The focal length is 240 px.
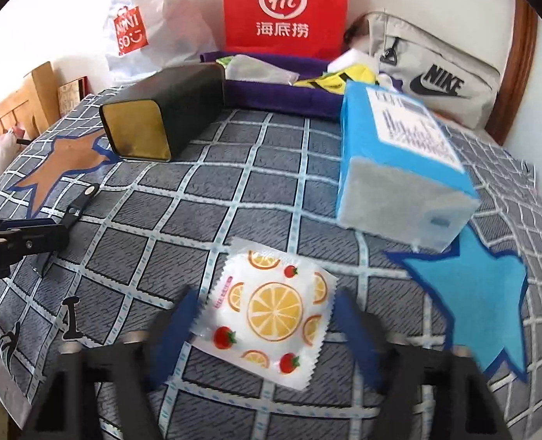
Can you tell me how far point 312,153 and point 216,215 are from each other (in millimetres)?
107

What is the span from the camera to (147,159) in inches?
7.71

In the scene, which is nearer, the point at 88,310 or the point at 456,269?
the point at 88,310

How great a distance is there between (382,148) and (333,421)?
14.0 cm

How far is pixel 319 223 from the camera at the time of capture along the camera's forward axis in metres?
0.15

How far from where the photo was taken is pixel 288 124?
0.24 m

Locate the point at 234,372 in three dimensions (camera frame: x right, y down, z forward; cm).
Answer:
(-1.6, 7.0, 9.3)

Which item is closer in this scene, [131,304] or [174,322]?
[174,322]

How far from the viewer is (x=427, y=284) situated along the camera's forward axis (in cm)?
12.1

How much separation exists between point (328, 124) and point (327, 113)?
13mm

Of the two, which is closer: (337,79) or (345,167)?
(345,167)

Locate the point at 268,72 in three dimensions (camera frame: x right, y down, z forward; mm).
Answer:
(-3, -230, 321)

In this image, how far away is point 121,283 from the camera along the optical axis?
11.6 centimetres

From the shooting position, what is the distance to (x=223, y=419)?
0.250 feet

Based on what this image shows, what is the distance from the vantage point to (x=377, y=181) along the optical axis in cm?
11.7

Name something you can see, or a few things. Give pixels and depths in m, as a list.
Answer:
- blue tissue pack (397, 158): 0.112 m

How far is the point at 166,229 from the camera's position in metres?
0.14

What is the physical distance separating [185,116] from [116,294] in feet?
0.51
